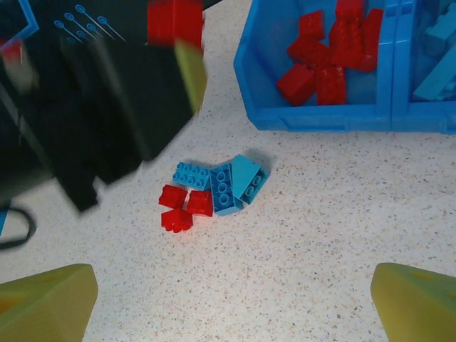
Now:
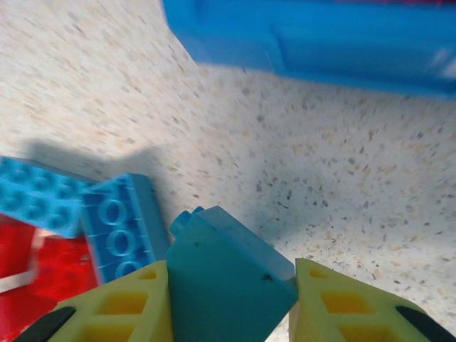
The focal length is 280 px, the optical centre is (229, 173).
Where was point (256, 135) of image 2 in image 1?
[277, 149]
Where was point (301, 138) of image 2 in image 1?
[294, 149]
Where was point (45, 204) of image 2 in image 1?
[194, 178]
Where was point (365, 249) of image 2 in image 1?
[317, 189]
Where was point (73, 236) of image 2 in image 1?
[204, 189]
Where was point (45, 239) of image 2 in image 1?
[193, 190]
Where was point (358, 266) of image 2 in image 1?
[314, 196]
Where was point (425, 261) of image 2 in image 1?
[340, 192]
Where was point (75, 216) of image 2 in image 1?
[206, 182]
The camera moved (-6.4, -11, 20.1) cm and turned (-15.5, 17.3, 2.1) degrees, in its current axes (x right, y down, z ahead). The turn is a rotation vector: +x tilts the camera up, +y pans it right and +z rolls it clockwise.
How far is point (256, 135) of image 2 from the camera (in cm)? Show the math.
Same point in image 1: (277, 149)
Lens distortion: small
With the camera's turn undone = (277, 149) rotated by (15.5, -17.3, -2.1) degrees = (189, 68)
Parallax in x = 189 - 256 = -67 px
Pixels from centre = 189 - 229 = -40 px
Depth = (focal length × move right - pixels from centre × move ahead) / parallax = (280 × (-6.4) - (-40) × 20.1) / (-67) = (-1792 - (-804)) / (-67) = -988 / (-67) = 14.7 cm
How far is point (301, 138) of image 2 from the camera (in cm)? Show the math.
Same point in image 1: (294, 149)
Lens distortion: small
With the camera's turn undone = (294, 149) rotated by (15.5, -17.3, -2.1) degrees = (207, 69)
Parallax in x = 207 - 301 = -94 px
Pixels from centre = 207 - 229 = -22 px
Depth = (focal length × move right - pixels from centre × move ahead) / parallax = (280 × (-6.4) - (-22) × 20.1) / (-94) = (-1792 - (-442.2)) / (-94) = -1349.8 / (-94) = 14.4 cm
